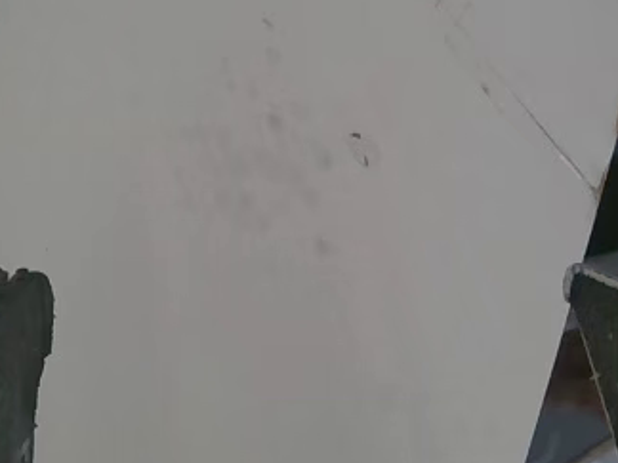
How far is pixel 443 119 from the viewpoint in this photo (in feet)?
1.131

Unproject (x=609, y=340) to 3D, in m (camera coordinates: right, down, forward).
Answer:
(0.037, 0.013, 0.095)

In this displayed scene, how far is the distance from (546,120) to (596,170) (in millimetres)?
50

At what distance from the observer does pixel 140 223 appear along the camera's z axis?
223 mm

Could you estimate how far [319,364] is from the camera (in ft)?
0.821

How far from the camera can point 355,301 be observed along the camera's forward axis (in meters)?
0.271

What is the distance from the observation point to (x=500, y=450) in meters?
0.294

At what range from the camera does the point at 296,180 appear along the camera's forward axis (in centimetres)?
27.2

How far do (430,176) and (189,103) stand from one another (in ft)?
0.391

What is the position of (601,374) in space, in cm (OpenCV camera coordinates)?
(3.7, 1.8, 9.9)

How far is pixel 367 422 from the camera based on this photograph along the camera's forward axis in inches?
10.03

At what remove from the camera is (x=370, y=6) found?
337 mm

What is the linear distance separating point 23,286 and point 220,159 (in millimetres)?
166

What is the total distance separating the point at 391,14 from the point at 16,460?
0.976 ft

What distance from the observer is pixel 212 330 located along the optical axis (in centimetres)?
22.7

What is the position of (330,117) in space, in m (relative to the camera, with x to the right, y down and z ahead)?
(0.008, -0.045, 0.295)
